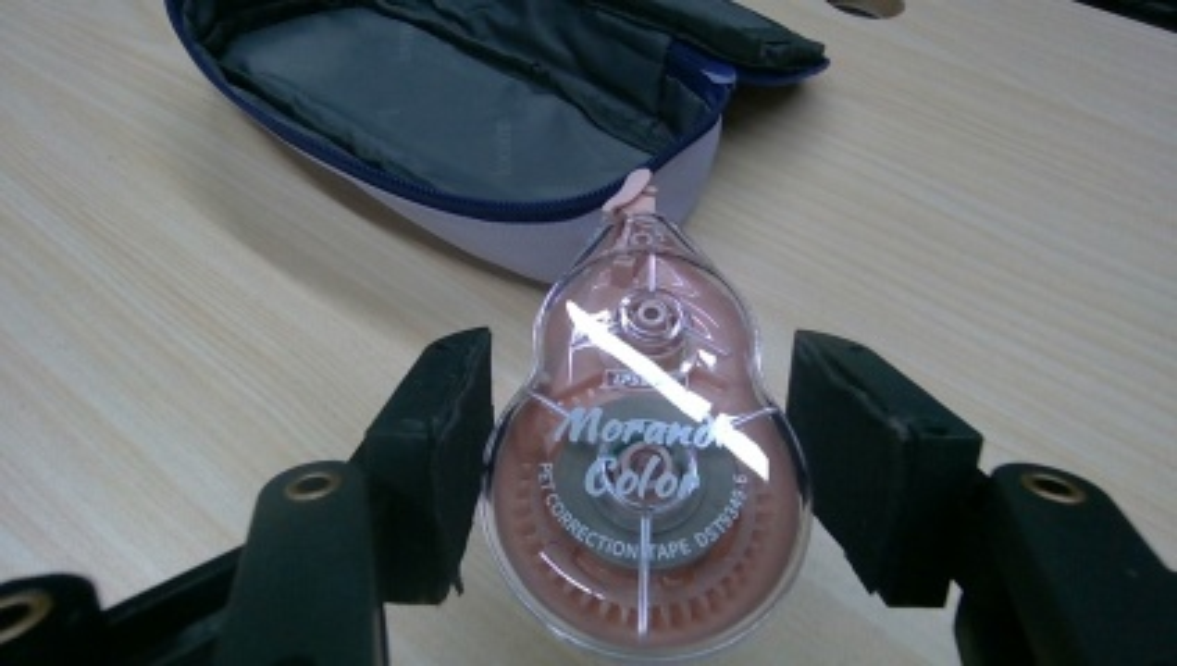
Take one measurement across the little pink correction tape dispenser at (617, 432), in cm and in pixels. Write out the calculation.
Actual size ≈ 4.2 cm
Edge pixels: (491, 480), (759, 380)
Size in pixels = √((759 - 491)² + (480 - 380)²) = 286 px
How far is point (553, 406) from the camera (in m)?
0.087
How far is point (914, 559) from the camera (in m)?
0.071
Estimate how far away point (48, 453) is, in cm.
17.4
